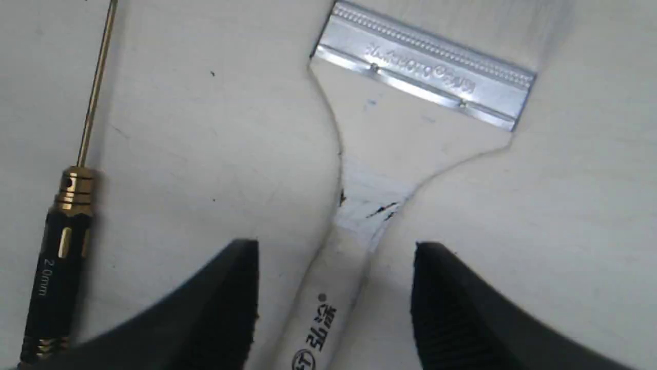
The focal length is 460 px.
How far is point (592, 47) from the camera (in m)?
0.200
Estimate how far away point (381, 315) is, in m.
0.196
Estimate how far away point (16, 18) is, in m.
0.209
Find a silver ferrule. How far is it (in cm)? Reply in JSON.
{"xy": [426, 77], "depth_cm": 20.1}
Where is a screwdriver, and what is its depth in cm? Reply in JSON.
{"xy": [62, 247], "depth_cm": 18.8}
